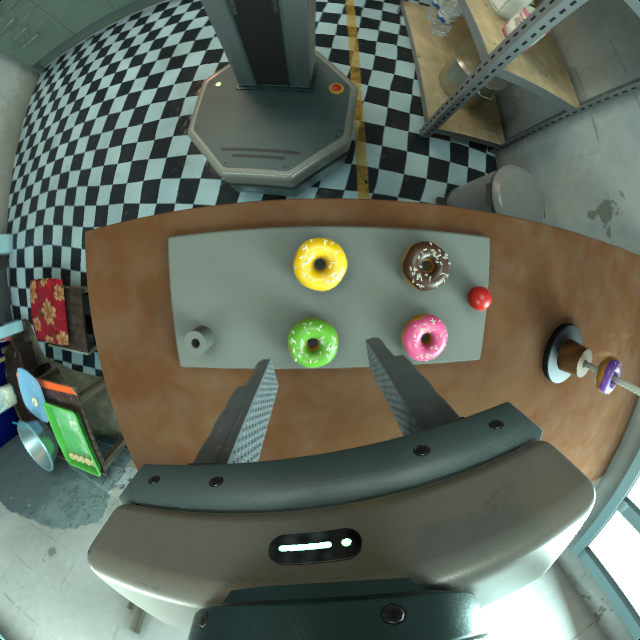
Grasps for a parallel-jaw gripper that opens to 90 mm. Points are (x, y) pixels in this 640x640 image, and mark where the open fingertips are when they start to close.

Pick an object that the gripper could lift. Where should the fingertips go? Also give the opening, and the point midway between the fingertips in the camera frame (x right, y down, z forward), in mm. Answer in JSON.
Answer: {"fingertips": [[300, 295], [340, 232]], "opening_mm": 68, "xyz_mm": [0, -51, 243]}

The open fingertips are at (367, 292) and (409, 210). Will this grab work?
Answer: No

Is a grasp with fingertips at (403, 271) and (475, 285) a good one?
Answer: No

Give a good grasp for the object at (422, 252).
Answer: [[419, 300], [423, 231]]

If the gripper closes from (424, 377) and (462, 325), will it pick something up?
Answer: No

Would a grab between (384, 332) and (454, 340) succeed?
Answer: Yes

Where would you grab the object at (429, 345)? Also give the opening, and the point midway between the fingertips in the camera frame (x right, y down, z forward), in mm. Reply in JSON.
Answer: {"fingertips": [[401, 362], [440, 307]], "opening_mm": 69, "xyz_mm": [102, 15, 261]}

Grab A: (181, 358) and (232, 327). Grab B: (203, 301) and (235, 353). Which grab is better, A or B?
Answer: A

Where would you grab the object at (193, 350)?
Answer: [[188, 319], [215, 356]]

